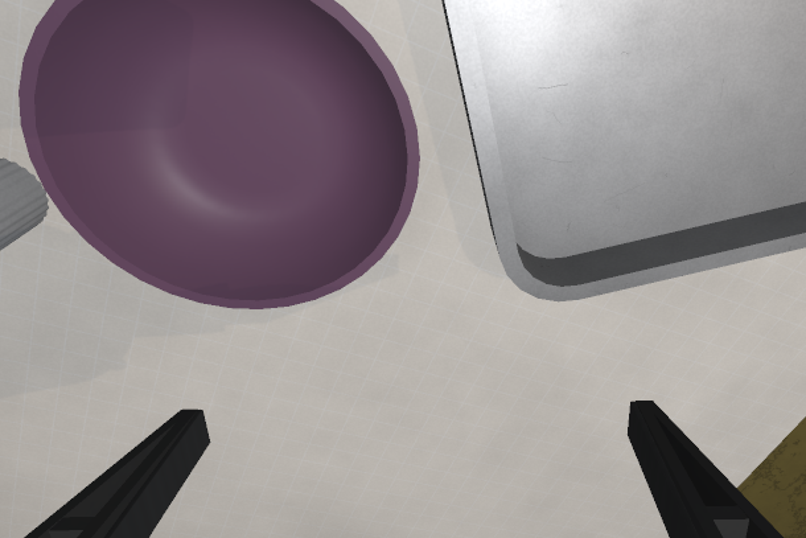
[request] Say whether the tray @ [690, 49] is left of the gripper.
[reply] Nope.
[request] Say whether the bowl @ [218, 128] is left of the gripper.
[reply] Yep.
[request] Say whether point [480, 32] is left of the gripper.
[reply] Nope.
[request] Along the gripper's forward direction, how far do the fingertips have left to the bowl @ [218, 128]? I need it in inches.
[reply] 2.5 inches.
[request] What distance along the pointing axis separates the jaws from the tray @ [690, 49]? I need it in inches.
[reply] 2.9 inches.
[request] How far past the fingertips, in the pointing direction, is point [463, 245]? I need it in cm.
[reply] 8.0 centimetres.
